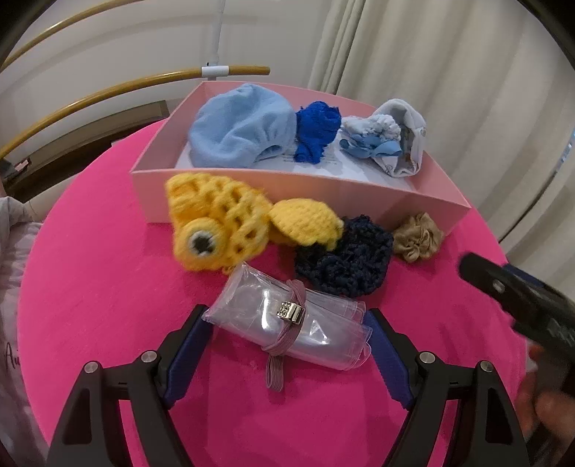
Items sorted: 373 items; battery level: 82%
Input: Work out how far the beige scrunchie at x=417, y=237 is from the camera's viewpoint. Give it in centimeters.
Output: The distance from the camera to the beige scrunchie at x=417, y=237 is 18.1 centimeters.
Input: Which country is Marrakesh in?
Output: Marrakesh is in Morocco.
Input: Distance of the pink box at x=292, y=187 from the lens in centimeters?
Output: The depth at the pink box at x=292, y=187 is 15.0 centimeters.
Input: Camera distance of the royal blue cloth at x=316, y=132 in centimeters?
Output: Along the camera's viewing axis, the royal blue cloth at x=316, y=132 is 24.2 centimeters out.
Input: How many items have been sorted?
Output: 373 items
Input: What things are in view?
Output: Pink box, blue cloth items, yellow knitted item, scrunchies, clear strapped item, black gripper, curtain
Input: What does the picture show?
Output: A black gripper is at a clear, strapped item on a round pink surface, with yellow and dark soft items and a pink box of cloth items behind it.
Input: I'd like the distance from the camera to the point at x=227, y=221. Give it in centimeters.
Output: In camera coordinates, the point at x=227, y=221 has a depth of 12.2 centimeters.
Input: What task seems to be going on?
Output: The gripper seems to be picking up small items from around a pink box.
